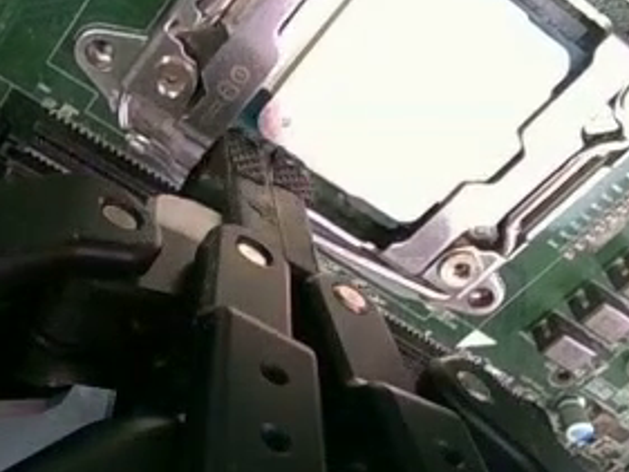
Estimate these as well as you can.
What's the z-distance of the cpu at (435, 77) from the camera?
0.156 metres
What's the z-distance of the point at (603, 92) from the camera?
0.162 metres
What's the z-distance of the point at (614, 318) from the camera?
0.192 metres
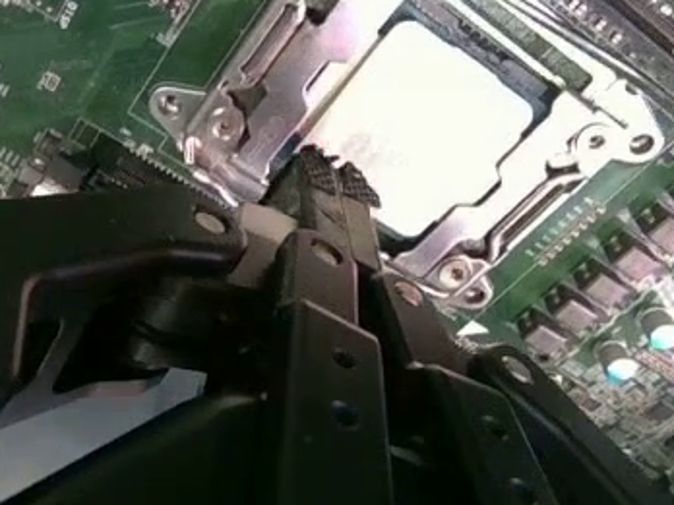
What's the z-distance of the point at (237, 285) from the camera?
0.110 metres
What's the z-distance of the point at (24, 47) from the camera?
0.165 metres
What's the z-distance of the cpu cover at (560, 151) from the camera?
0.181 metres
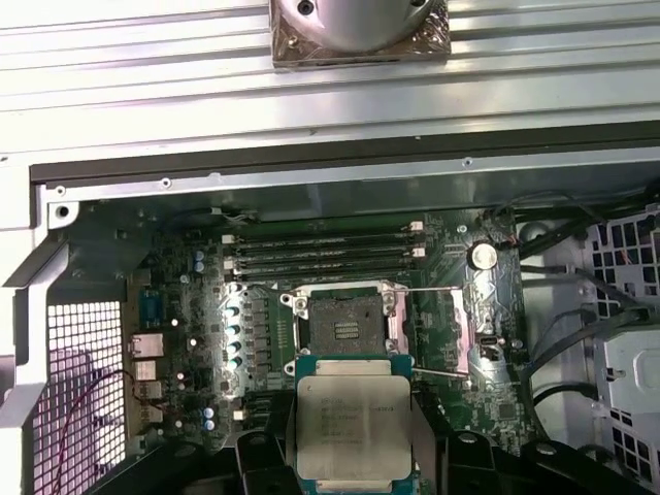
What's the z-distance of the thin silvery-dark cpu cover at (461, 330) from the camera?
0.325 metres
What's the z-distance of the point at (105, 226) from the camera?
0.234 metres
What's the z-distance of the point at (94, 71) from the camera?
0.365 metres
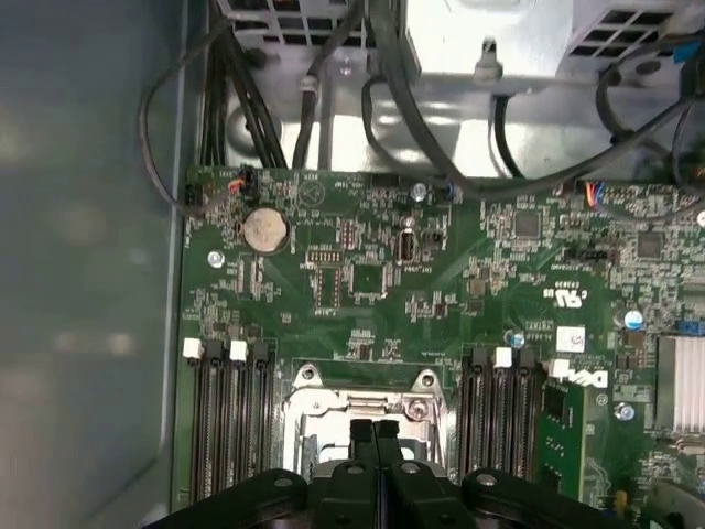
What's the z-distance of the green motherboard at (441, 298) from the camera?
0.205 metres
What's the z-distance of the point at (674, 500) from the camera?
0.167 metres
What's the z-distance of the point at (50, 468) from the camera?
0.125 metres
